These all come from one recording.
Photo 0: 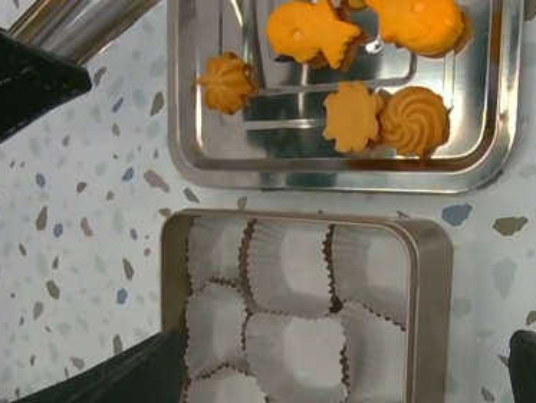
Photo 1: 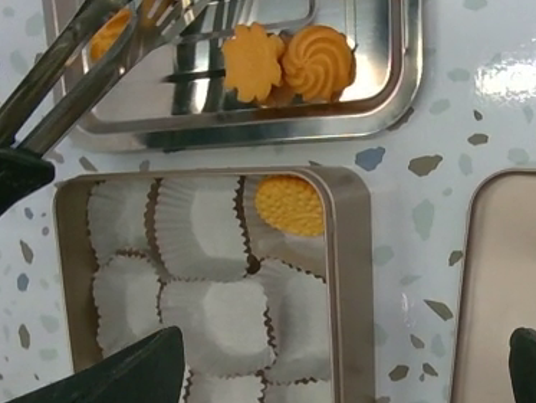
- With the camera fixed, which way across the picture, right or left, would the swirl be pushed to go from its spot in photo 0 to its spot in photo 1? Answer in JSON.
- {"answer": "left"}
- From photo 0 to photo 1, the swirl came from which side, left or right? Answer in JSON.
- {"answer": "right"}
